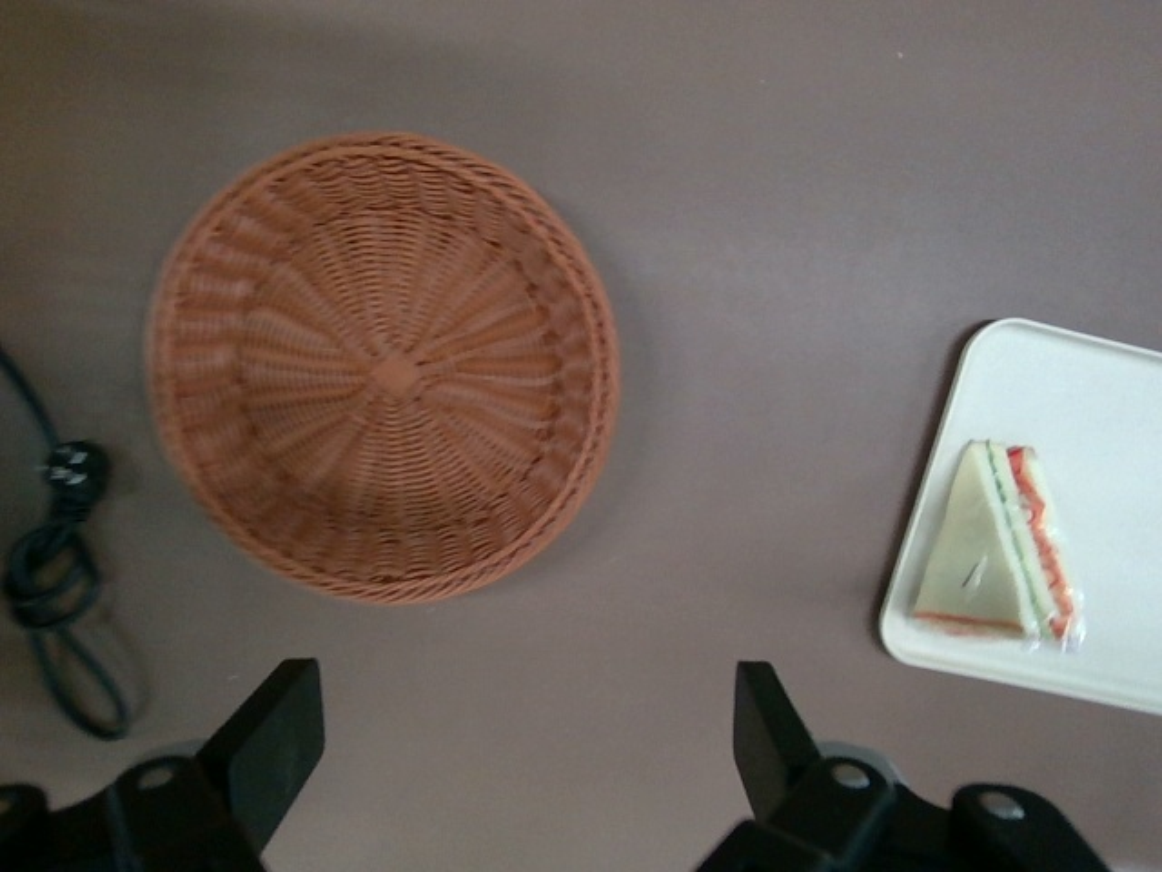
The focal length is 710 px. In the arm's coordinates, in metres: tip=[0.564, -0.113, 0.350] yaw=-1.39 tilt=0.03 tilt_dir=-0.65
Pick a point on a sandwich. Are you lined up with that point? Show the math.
Sandwich: at (1010, 545)
Spot straight below the gripper: (553, 456)
Gap right in the image ≈ 0.298 m
Gap up in the image ≈ -0.060 m
Image right, in the arm's axes = (cos(yaw), sin(yaw)) = (cos(-1.39), sin(-1.39)) = (0.180, -0.984)
Image up, in the arm's axes = (-sin(yaw), cos(yaw)) = (0.984, 0.180)
Move = gap right * image right + gap up * image up = 0.298 * (0.180, -0.984) + (-0.060) * (0.984, 0.180) = (-0.005, -0.304) m
New position = tip + move = (0.564, -0.113) + (-0.005, -0.304) = (0.559, -0.417) m
Distance to move = sqrt((-0.005)^2 + (-0.304)^2) = 0.304 m
Lined up (within 0.02 m)? 0.304 >= 0.02, so no
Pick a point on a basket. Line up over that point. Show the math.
Basket: at (382, 353)
Spot straight below the gripper: (553, 456)
Gap right in the image ≈ -0.116 m
Gap up in the image ≈ 0.070 m
Image right, in the arm's axes = (cos(yaw), sin(yaw)) = (cos(-1.39), sin(-1.39)) = (0.180, -0.984)
Image up, in the arm's axes = (-sin(yaw), cos(yaw)) = (0.984, 0.180)
Move = gap right * image right + gap up * image up = -0.116 * (0.180, -0.984) + 0.070 * (0.984, 0.180) = (0.048, 0.127) m
New position = tip + move = (0.564, -0.113) + (0.048, 0.127) = (0.612, 0.014) m
Distance to move = sqrt(0.048^2 + 0.127^2) = 0.136 m
Lined up before the move (within 0.02 m)? 0.136 >= 0.02, so no
